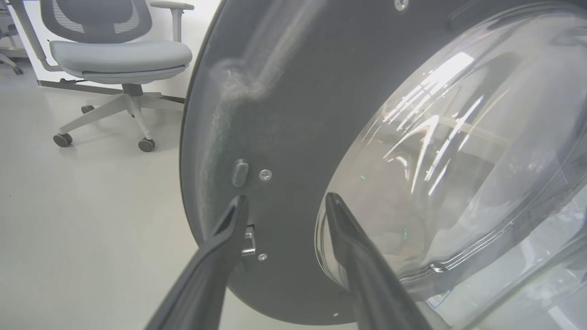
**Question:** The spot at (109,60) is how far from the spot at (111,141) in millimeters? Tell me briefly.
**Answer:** Between the spot at (111,141) and the spot at (109,60), the distance is 361 millimetres.

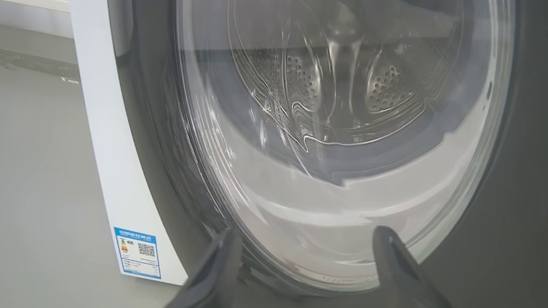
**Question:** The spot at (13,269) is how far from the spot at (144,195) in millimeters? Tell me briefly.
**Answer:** Between the spot at (144,195) and the spot at (13,269), the distance is 308 millimetres.

